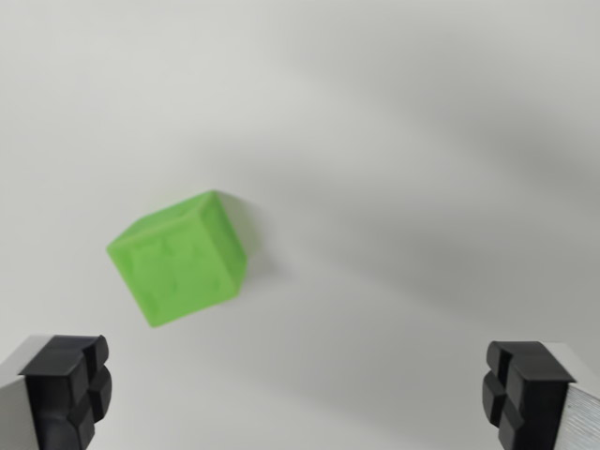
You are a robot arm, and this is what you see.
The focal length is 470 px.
Relative to the camera, pixel (580, 227) sits at a depth of 309 mm.
Relative to the camera, pixel (355, 345) sits at a depth of 332 mm.
The depth at pixel (526, 130) is 290 mm.
Pixel (42, 305) is at a depth of 320 mm.
